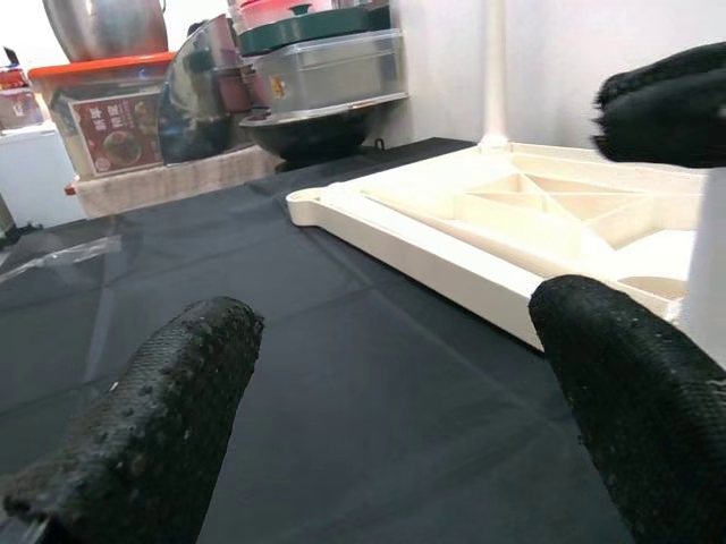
(1) Say the depth of the spot at 31,238. Round it.
Solution: 69 centimeters
(2) Say the depth of the spot at 515,417. Round it.
Solution: 23 centimeters
(3) Say the depth of the spot at 163,151. Round it.
Solution: 120 centimeters
